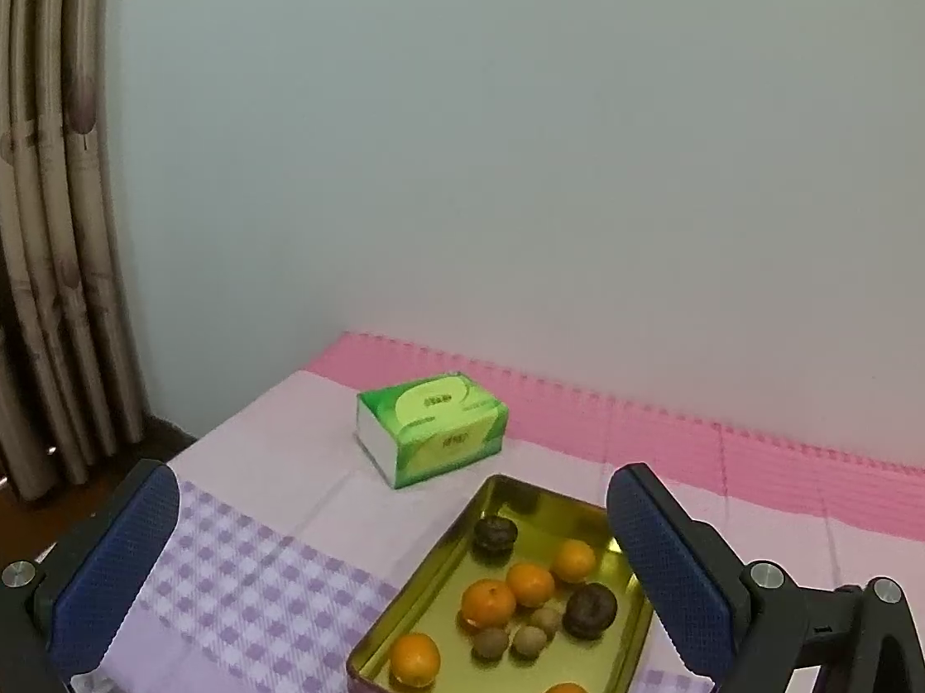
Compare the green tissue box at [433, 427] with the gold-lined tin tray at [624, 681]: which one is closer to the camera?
gold-lined tin tray

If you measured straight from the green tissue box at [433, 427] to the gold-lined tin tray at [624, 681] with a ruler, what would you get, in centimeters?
29.4

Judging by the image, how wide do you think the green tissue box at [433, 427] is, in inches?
4.0

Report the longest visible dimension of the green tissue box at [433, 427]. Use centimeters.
15.4

